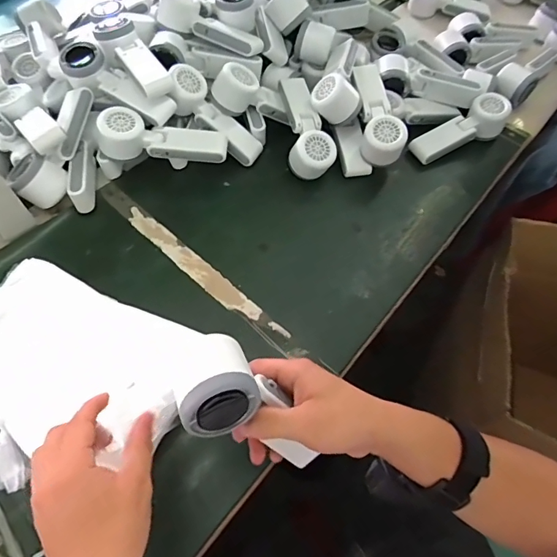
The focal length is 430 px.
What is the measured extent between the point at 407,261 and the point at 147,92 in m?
0.40

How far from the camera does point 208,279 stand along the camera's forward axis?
539mm

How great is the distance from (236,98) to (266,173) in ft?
0.37

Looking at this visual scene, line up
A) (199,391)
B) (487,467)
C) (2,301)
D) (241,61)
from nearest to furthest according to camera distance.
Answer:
(199,391), (487,467), (2,301), (241,61)

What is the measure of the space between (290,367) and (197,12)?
0.54 m

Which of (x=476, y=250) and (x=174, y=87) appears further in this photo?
(x=476, y=250)

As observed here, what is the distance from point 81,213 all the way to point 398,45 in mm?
587

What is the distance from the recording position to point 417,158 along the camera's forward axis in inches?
25.53

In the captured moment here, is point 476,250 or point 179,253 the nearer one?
point 179,253

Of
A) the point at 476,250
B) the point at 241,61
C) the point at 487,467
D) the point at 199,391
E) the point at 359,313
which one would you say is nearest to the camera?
the point at 199,391

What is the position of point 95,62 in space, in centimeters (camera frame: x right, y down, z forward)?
(-24.7, -29.2, 55.6)

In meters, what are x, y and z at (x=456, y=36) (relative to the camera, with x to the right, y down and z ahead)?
(0.318, -0.432, 0.724)

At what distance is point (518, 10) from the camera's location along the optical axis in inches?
33.74

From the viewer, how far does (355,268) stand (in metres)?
0.56

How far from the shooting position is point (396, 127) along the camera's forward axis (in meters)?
0.57

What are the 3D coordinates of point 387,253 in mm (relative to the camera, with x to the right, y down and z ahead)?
(145, -36, 572)

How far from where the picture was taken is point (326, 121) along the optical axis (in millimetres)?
619

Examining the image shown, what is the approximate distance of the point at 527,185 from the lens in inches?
38.03

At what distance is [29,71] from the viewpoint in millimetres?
642

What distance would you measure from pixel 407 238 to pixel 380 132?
0.488 feet

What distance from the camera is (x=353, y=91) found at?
57.8 cm

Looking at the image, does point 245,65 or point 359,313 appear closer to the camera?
point 359,313

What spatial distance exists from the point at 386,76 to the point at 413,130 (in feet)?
0.33
